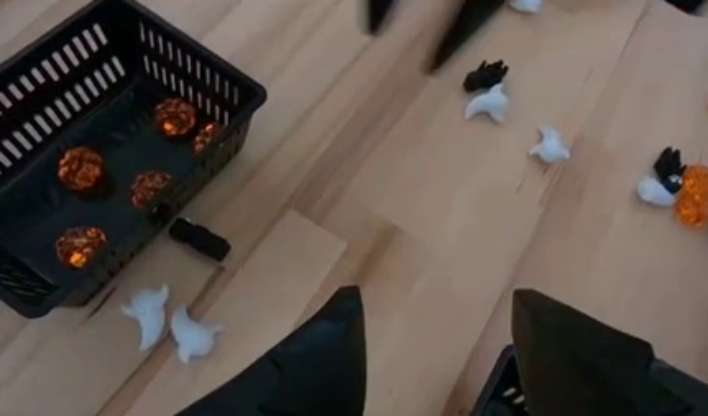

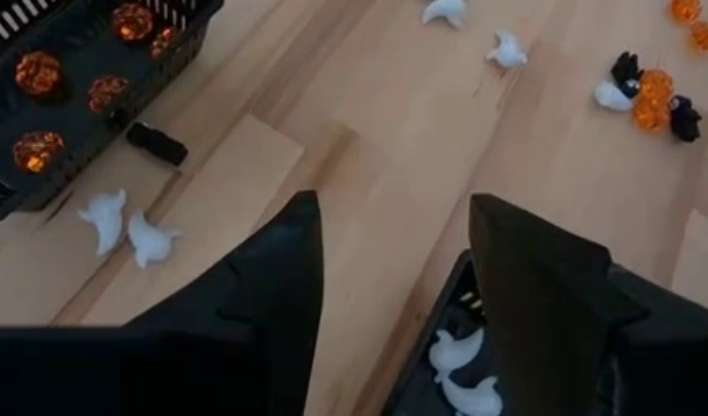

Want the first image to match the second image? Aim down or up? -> down
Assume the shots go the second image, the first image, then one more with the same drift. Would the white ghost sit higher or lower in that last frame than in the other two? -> lower
